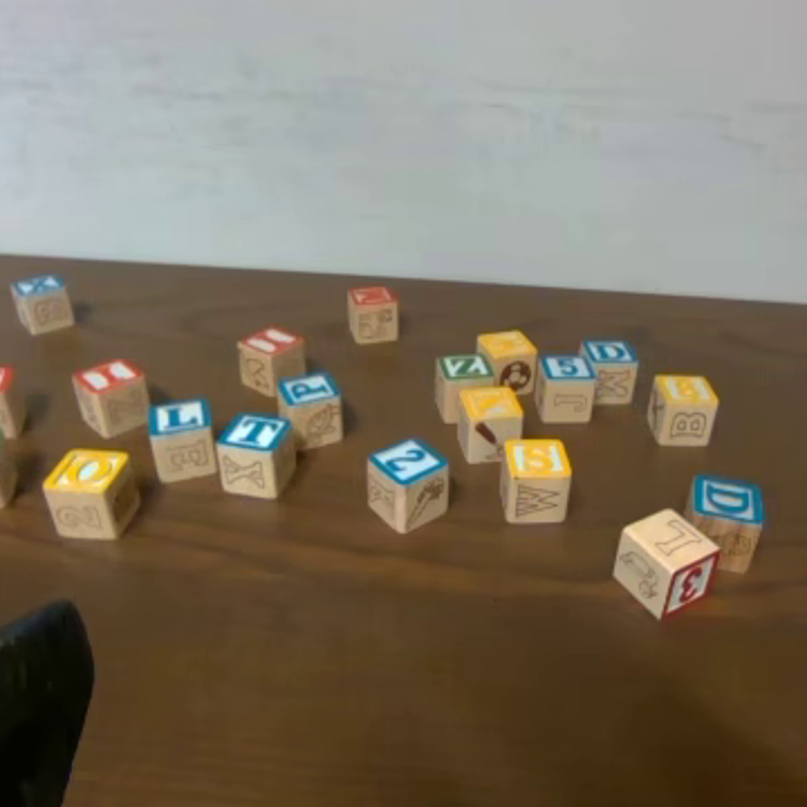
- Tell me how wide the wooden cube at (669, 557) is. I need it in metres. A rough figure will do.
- 0.04 m
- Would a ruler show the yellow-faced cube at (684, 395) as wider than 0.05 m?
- no
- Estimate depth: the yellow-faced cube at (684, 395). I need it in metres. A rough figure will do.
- 0.41 m
